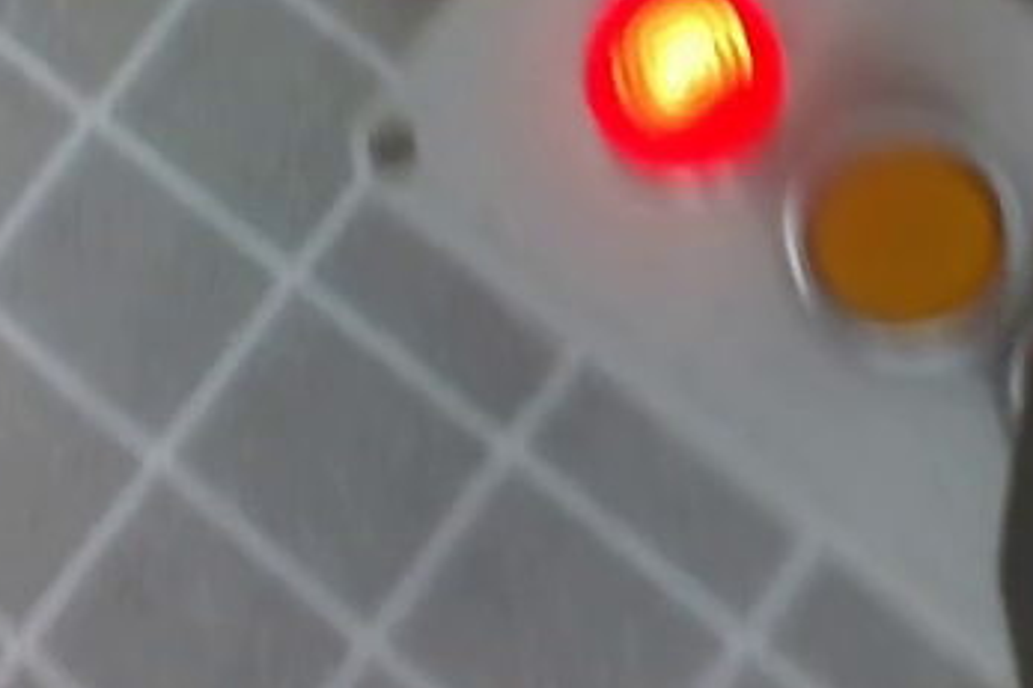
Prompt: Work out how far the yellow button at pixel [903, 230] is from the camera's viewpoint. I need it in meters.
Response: 0.23 m

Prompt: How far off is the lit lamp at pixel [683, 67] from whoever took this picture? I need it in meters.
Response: 0.23 m

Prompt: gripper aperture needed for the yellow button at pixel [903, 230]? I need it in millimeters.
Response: 24 mm

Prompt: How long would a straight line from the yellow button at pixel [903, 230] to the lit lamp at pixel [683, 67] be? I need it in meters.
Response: 0.03 m

